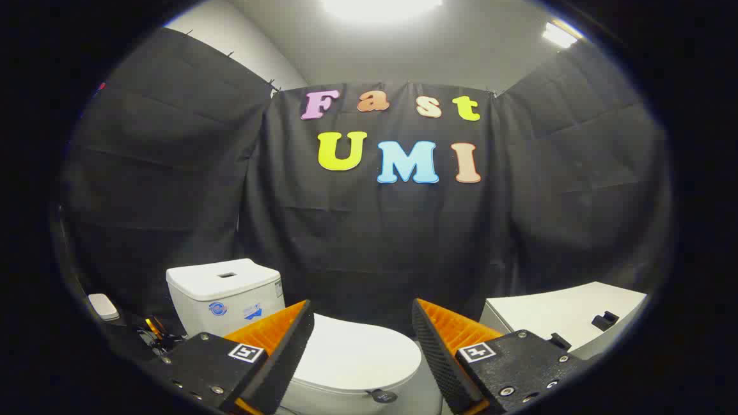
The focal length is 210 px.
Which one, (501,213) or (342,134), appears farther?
(342,134)

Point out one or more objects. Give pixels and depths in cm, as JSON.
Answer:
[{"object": "lid", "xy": [357, 359], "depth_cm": 38.2}, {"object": "toilet", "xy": [330, 367], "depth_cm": 34.4}]

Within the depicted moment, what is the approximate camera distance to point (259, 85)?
1253mm

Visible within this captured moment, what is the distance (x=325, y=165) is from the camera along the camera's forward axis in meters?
1.273

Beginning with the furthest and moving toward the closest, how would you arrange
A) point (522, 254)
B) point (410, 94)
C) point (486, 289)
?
1. point (410, 94)
2. point (486, 289)
3. point (522, 254)

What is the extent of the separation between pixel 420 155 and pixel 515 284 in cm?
108.6

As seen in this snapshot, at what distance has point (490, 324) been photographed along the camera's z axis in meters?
0.439

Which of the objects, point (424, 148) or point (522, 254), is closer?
point (522, 254)

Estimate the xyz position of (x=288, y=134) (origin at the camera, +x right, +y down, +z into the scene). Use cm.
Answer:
(-55.0, -58.3, 129.6)

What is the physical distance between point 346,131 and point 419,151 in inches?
19.68

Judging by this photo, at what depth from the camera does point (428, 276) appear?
1.147 metres

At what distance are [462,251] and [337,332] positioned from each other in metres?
0.921

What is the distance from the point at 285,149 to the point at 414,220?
38.85 inches

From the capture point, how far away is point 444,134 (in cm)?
124.8

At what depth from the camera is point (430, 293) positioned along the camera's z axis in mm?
1137

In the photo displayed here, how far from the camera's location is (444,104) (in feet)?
4.220

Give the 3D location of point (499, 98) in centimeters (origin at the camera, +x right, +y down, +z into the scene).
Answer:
(101.4, -98.3, 118.8)

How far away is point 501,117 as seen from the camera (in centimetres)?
116.6
